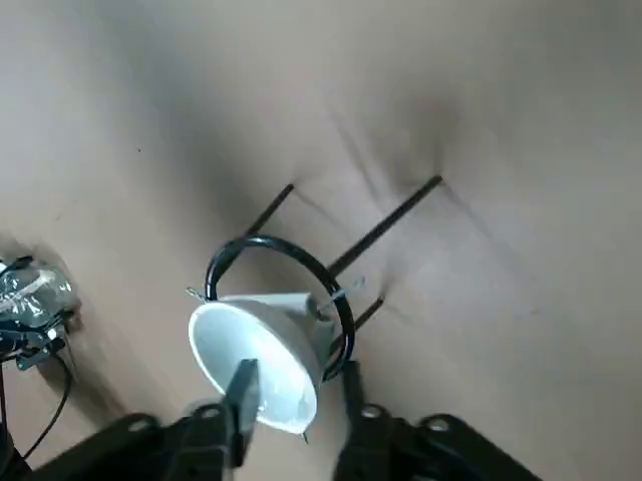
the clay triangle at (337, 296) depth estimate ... 166mm
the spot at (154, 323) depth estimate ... 456mm
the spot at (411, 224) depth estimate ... 271mm
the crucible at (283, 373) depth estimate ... 166mm
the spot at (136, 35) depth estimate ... 307mm
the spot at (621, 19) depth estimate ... 185mm
